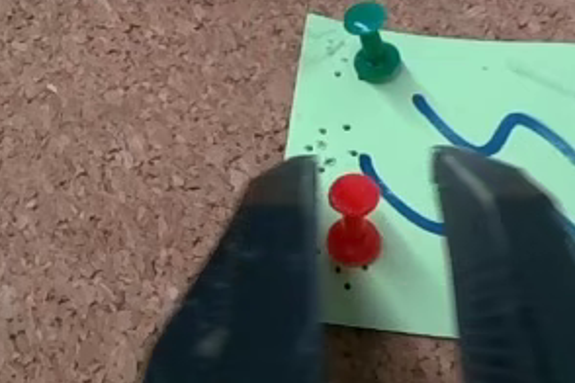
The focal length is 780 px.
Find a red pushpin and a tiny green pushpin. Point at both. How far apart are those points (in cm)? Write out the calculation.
Red pushpin: at (354, 243), depth ~ 11.0 cm
Tiny green pushpin: at (376, 63), depth ~ 12.8 cm
Offset in the image plane ~ 2.7 cm
Depth offset = 12.8 - 11.0 = 1.8 cm
Straight-line distance = sqrt(offset in the image plane**2 + depth offset**2) = sqrt(2.7**2 + 1.8**2) = 3.2 cm
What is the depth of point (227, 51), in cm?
13.5
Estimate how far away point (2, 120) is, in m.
0.128
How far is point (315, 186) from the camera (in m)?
0.096
